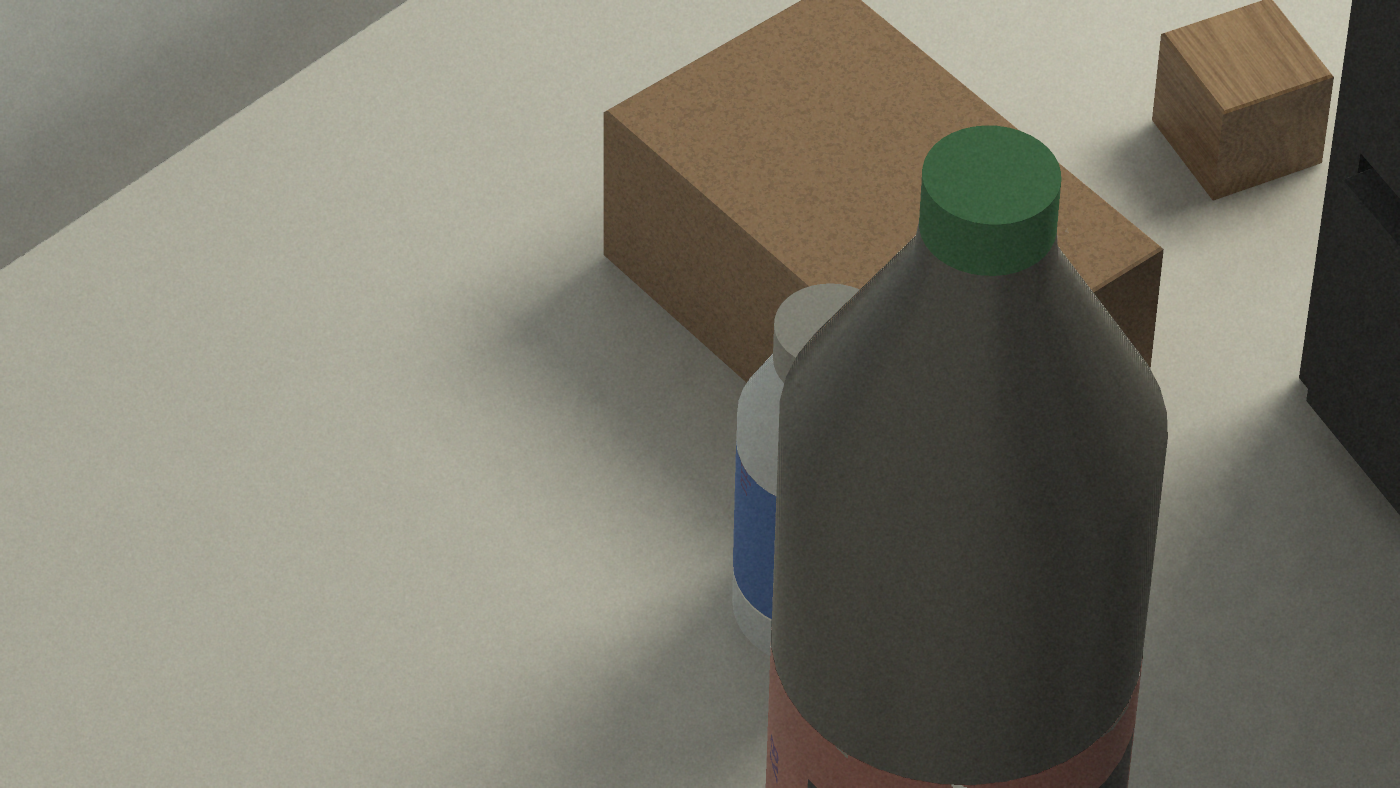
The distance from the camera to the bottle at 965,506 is 118 centimeters.
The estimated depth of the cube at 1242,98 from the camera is 156 centimeters.
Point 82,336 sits 154 centimeters from the camera.
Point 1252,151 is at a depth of 158 centimeters.
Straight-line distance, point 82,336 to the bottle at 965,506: 44 centimeters.
